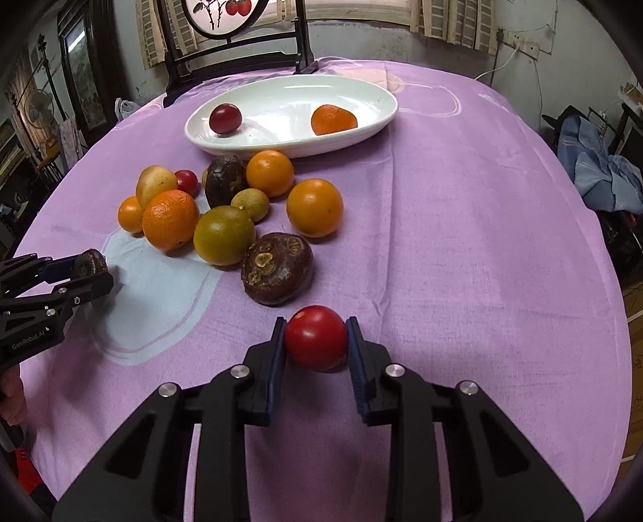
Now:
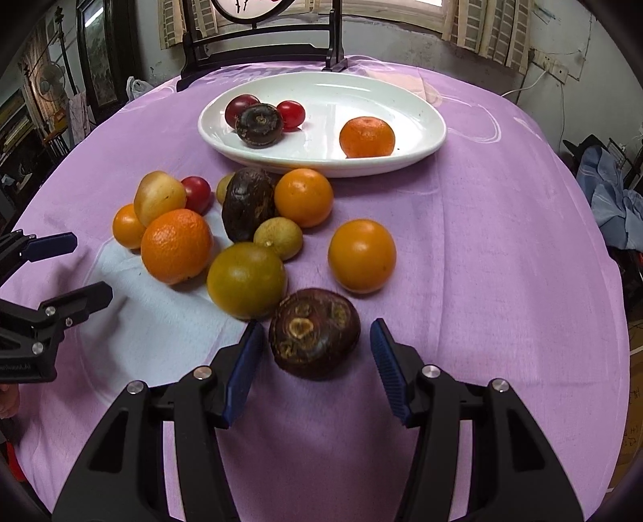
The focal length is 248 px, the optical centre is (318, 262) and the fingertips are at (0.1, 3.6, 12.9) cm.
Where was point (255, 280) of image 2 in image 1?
[228, 228]
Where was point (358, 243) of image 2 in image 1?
[308, 195]
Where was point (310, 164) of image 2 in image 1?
[273, 147]
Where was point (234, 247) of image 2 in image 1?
[213, 209]
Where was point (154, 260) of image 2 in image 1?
[153, 227]
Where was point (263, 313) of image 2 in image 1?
[237, 259]
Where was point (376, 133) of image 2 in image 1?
[332, 117]
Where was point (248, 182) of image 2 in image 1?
[223, 163]
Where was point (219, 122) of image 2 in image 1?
[202, 127]
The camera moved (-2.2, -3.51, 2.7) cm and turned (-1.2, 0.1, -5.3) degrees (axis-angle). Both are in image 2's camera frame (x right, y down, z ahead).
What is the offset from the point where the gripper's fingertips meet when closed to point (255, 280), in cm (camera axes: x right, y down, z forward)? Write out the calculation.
In image 1: (228, 228)
Lens distortion: small
Without the rotation = (228, 228) rotated by (1.2, -0.1, 5.3) degrees = (231, 214)
Parallax in y = 214 − 280 = -66 px
Pixels from centre = 214 − 262 = -48 px
Depth = (focal length × move down − pixels from centre × move ahead) / parallax = (248 × (-3.51) − (-48) × 2.7) / (-66) = (-870.48 − (-129.6)) / (-66) = -740.88 / (-66) = 11.2 cm
Right of the camera = (x − centre x) × depth / focal length = (255 − 318) × 11.2 / 248 = -2.8 cm
Down from the camera = (y − centre y) × depth / focal length = (280 − 262) × 11.2 / 248 = 0.8 cm
From the fingertips = (right, down, depth) − fingertips = (-2.8, 0.8, 11.2) − (0.1, 3.6, 12.9) = (-2.9, -2.8, -1.7) cm
Between the fingers? no
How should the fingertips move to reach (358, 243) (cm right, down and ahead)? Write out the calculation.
In image 1: (308, 195)
Lens distortion: small
Without the rotation = (308, 195) rotated by (1.2, -0.1, 5.3) degrees = (314, 189)
Parallax in y = 189 − 243 = -54 px
Pixels from centre = 189 − 262 = -73 px
Depth = (focal length × move down − pixels from centre × move ahead) / parallax = (248 × (-3.51) − (-73) × 2.7) / (-54) = (-870.48 − (-197.1)) / (-54) = -673.38 / (-54) = 12.5 cm
Right of the camera = (x − centre x) × depth / focal length = (358 − 318) × 12.5 / 248 = 2.0 cm
Down from the camera = (y − centre y) × depth / focal length = (243 − 262) × 12.5 / 248 = -1.0 cm
From the fingertips = (right, down, depth) − fingertips = (2.0, -1.0, 12.5) − (0.1, 3.6, 12.9) = (1.9, -4.6, -0.4) cm
Between the fingers? no
